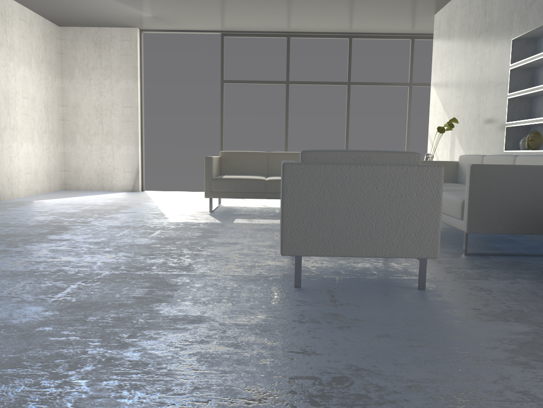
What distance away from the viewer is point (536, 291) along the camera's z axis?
7.38 ft

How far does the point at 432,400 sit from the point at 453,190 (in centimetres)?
271

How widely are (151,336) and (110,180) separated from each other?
621 cm

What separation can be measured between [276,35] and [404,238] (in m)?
5.82

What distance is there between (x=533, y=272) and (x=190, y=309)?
1.94 metres

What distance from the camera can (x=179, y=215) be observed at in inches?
187

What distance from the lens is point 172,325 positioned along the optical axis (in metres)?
1.73

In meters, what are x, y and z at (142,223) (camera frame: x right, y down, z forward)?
(-1.14, 0.17, 4.18)

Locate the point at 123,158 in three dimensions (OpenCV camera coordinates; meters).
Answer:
(-2.31, -0.72, 7.36)

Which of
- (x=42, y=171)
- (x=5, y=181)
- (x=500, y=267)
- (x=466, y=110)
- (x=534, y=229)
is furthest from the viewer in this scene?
(x=42, y=171)

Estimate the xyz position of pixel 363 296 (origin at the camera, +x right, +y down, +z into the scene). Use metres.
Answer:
(0.42, 0.42, 2.13)

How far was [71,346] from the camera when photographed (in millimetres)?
1533

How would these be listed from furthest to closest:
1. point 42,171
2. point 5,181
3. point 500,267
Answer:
point 42,171 > point 5,181 > point 500,267

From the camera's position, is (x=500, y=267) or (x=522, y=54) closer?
(x=500, y=267)

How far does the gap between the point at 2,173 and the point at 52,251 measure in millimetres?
3478

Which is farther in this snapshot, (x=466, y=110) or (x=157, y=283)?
(x=466, y=110)

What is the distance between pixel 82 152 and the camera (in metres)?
7.36

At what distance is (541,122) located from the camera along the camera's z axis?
3641mm

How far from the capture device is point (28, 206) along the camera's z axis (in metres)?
5.27

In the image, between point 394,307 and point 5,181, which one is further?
point 5,181

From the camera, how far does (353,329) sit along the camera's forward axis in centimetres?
172

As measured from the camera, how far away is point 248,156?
18.2 feet

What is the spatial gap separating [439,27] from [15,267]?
18.5 feet
